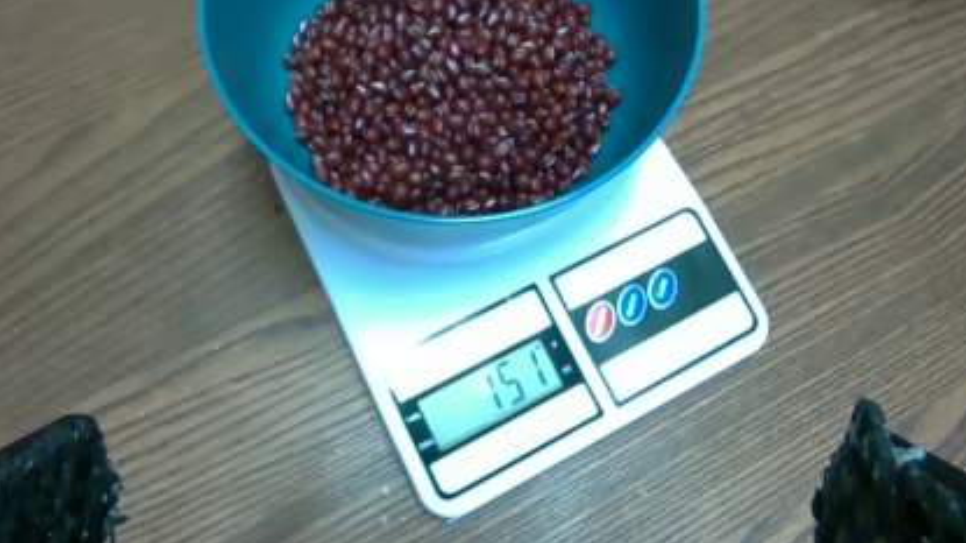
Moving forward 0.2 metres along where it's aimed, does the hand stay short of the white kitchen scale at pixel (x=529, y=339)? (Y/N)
N
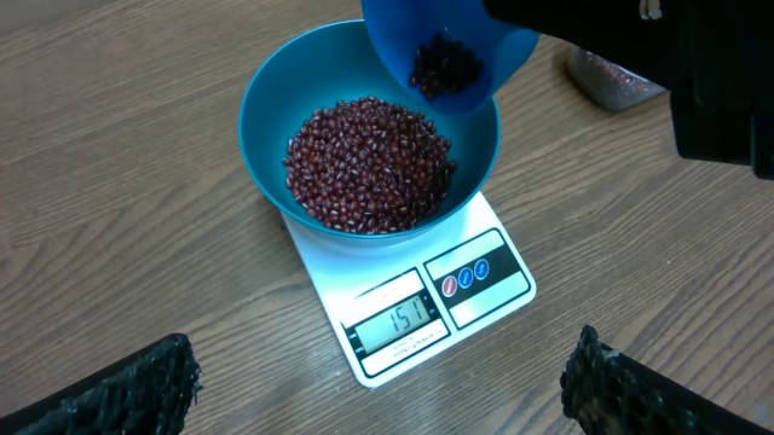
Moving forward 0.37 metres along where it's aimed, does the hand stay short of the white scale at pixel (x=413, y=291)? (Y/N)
N
